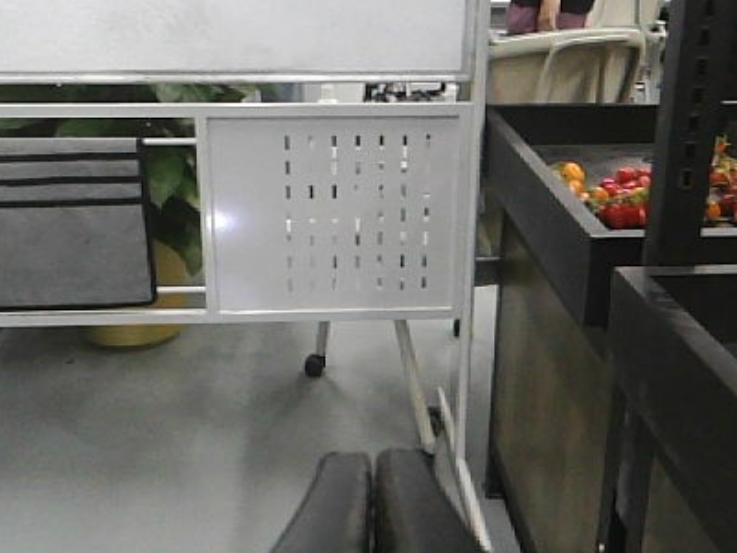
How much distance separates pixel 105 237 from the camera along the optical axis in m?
1.514

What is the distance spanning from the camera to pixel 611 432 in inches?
40.32

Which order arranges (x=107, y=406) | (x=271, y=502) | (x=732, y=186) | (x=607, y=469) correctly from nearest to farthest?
(x=607, y=469) → (x=732, y=186) → (x=271, y=502) → (x=107, y=406)

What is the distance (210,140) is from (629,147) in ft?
2.331

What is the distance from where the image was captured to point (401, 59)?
145.5cm

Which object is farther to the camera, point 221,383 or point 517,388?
point 221,383

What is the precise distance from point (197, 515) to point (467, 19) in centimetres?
101.0

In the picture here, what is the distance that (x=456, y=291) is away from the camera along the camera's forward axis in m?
1.591

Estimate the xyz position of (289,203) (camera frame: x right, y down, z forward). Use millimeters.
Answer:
(-134, -123, 1528)

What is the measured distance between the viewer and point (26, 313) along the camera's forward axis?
156.5cm

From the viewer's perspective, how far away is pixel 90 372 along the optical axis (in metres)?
2.265

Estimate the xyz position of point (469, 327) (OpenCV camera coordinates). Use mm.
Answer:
(177, 92, 1601)

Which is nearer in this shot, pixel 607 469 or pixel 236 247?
pixel 607 469

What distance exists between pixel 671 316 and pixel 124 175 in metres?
0.991

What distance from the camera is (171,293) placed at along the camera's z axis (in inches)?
62.93

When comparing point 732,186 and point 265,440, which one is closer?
point 732,186

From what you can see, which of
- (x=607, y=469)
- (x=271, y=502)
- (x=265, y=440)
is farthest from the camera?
(x=265, y=440)

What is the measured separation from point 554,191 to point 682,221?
9.55 inches

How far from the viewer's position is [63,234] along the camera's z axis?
1.508 meters

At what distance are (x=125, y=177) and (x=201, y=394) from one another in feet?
2.644

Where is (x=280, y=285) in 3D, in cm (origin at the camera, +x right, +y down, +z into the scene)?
(-15.5, 1.7, 158.1)

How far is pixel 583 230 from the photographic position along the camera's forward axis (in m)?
0.966

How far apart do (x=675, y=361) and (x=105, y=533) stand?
1232 millimetres
